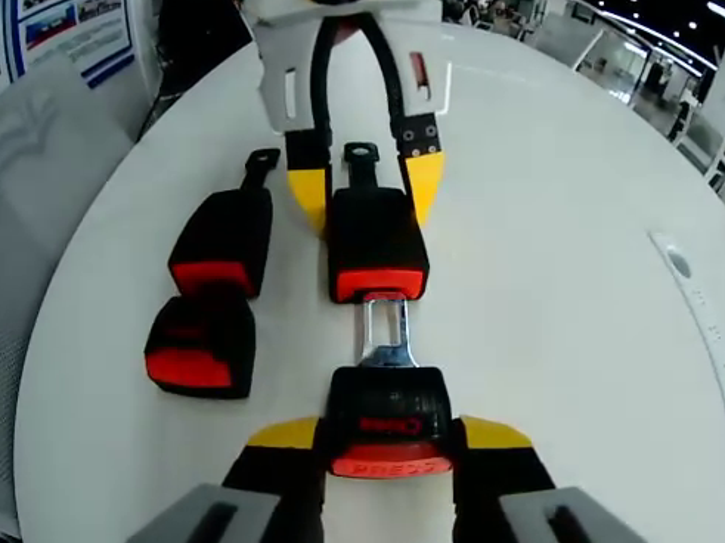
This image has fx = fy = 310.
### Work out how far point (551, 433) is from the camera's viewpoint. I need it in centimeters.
12 centimeters

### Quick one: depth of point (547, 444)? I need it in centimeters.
12 centimeters

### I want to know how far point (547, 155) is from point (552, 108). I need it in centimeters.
23 centimeters

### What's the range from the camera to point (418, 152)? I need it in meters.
0.16 meters

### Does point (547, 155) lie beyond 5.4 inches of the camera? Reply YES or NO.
YES

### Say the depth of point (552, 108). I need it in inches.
16 inches

